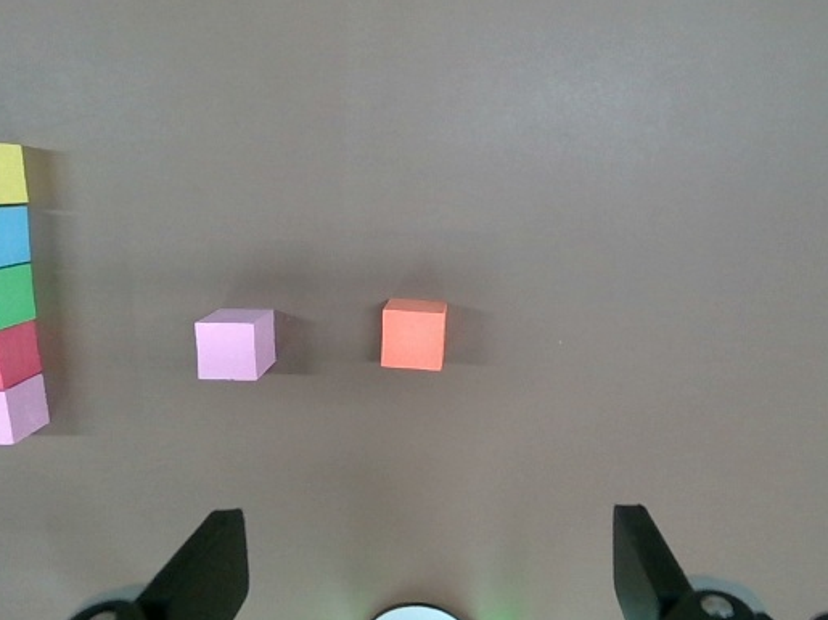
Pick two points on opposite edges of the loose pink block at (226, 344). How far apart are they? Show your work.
Real size ≈ 7.6 cm
Edges: (196, 344), (274, 344)
Apparent size = 274 - 196 = 78 px
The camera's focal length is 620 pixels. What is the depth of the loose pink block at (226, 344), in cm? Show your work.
Depth = focal length * real size / apparent size = 620 * 7.6 / 78 = 60.4 cm
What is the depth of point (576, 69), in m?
0.628
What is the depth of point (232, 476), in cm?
71.8
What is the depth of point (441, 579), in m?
0.743
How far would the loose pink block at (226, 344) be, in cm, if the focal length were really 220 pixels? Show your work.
Depth = focal length * real size / apparent size = 220 * 7.6 / 78 = 21.4 cm
